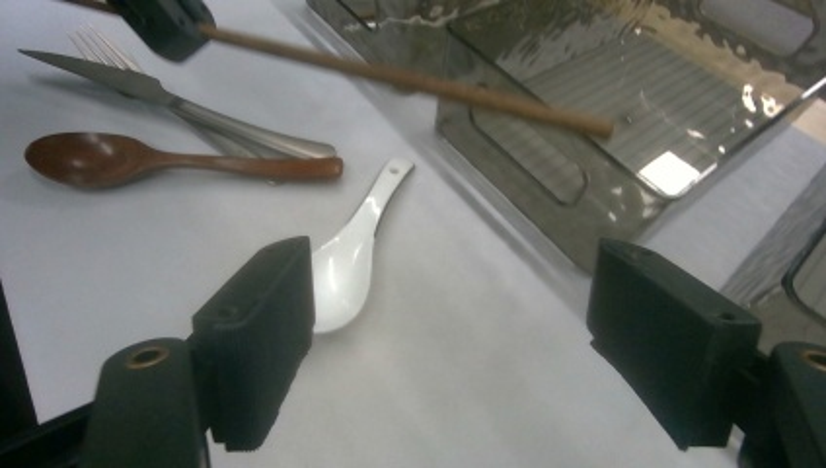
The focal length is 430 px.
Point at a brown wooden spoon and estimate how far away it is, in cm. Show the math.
Location: (84, 160)
Endpoints: (28, 160), (341, 160)
Span in pixels = 341 - 28 = 313 px
Real span ≈ 18.0 cm
Distance = focal length * real span / span in pixels = 430 * 18.0 / 313 = 24.7 cm
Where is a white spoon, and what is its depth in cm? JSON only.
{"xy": [341, 258], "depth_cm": 22.6}
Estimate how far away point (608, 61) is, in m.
0.35
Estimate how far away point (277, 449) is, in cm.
18.5
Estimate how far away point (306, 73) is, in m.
0.32
